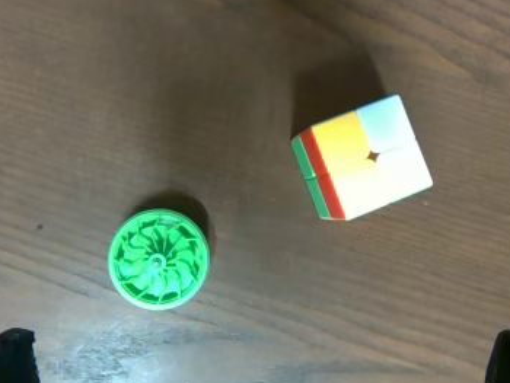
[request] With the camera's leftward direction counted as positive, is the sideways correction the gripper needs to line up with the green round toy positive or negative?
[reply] positive
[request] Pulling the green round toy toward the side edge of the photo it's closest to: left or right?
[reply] left
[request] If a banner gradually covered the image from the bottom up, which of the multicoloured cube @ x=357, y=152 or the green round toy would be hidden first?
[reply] the green round toy
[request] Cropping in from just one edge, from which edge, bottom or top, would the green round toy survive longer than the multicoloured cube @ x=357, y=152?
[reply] top
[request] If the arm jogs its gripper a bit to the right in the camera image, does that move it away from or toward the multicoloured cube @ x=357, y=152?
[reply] toward
